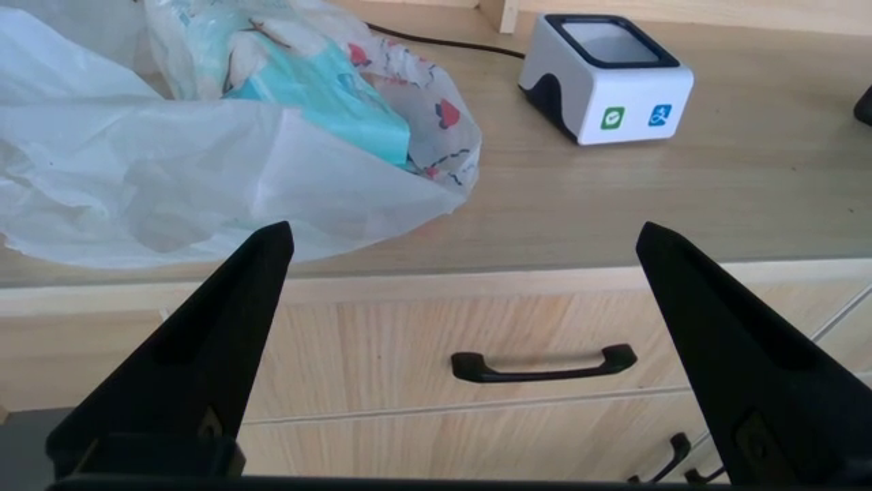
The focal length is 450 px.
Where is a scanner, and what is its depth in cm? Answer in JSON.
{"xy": [608, 82], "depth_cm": 31.8}
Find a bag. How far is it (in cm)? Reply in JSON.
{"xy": [203, 164], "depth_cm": 15.7}
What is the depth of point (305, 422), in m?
0.333
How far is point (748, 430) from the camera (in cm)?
8.3
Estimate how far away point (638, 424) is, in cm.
40.7
